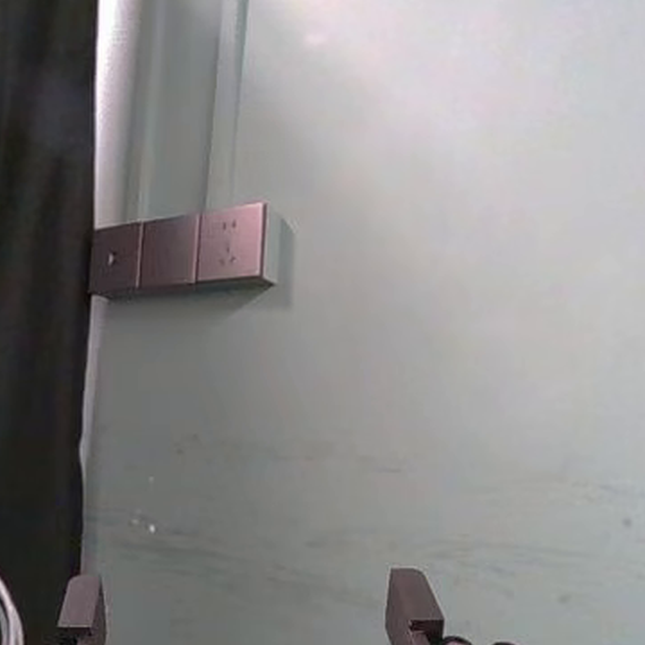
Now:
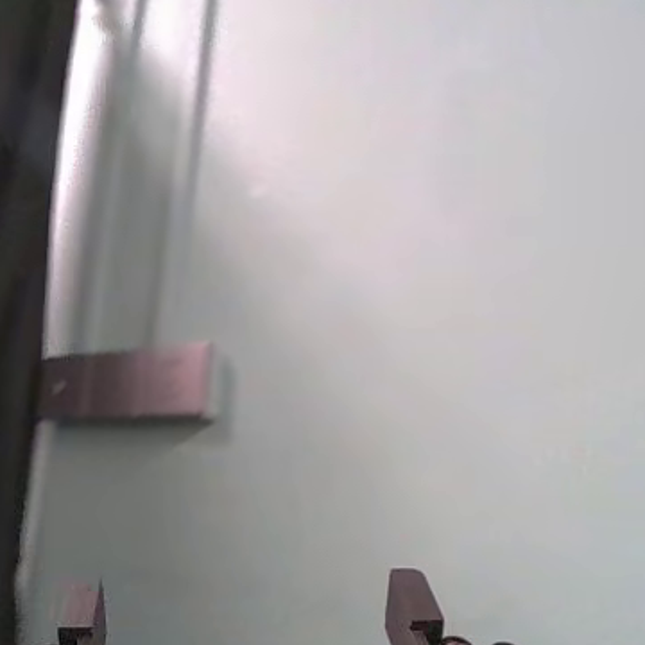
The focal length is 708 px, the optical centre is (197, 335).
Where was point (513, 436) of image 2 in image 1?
[599, 281]
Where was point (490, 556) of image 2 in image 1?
[570, 407]
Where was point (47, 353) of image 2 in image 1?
[98, 225]
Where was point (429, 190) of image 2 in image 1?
[507, 19]
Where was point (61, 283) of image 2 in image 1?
[108, 154]
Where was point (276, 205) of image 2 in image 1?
[335, 51]
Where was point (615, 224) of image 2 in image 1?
out of view
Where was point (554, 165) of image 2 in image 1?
out of view
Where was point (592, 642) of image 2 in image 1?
out of view
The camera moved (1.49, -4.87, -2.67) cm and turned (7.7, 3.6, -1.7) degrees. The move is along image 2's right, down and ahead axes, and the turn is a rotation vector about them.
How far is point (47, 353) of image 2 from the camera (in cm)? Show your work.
Match in image 1: (98, 225)
Lens distortion: small
Corrected for the turn = (98, 225) rotated by (-7.7, -3.6, 1.7) degrees = (56, 317)
Parallax in y = 317 - 353 = -36 px
Pixels from centre = 317 - 335 = -18 px
Depth = (focal length * move down - pixels from centre * move ahead) / parallax = (708 * (-4.87) - (-18) * (-2.67)) / (-36) = (-3447.96 - 48.06) / (-36) = -3496.02 / (-36) = 97.1 cm
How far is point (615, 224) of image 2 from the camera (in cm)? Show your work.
Match in image 1: out of view, so can't triangulate
Depth: about 65.8 cm
